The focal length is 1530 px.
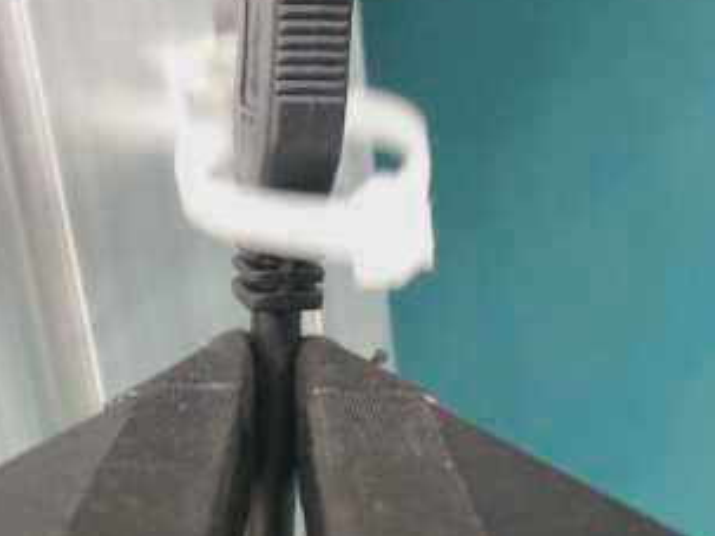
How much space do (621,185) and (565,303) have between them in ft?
0.070

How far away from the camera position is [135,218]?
0.647ft

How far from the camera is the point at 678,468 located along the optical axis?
0.915ft

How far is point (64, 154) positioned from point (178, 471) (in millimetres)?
90

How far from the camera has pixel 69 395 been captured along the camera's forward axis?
203 millimetres

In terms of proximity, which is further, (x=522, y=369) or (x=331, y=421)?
(x=522, y=369)

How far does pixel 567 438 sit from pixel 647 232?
38 millimetres

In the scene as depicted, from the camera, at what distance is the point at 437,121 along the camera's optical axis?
0.770ft

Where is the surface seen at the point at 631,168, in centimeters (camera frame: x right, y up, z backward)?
(4.4, 1.6, -25.2)

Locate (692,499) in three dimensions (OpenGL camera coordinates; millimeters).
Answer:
(61, -42, -283)

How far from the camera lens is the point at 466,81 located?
9.23 inches

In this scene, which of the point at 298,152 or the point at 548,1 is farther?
the point at 548,1

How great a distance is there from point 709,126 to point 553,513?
0.556ft

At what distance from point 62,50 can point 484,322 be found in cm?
9.4

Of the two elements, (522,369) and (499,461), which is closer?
(499,461)

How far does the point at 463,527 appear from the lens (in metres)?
0.094

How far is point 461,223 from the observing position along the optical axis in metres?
0.242

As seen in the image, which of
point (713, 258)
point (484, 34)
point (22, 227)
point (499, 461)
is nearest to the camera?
point (499, 461)

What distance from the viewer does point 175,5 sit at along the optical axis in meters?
0.189

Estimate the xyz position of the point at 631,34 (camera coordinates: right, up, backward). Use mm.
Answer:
(43, 36, -244)

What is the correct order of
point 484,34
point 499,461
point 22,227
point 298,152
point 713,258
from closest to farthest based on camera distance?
point 499,461 < point 298,152 < point 22,227 < point 484,34 < point 713,258

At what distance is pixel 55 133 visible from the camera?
188 millimetres

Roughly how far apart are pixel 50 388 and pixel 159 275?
0.021 meters
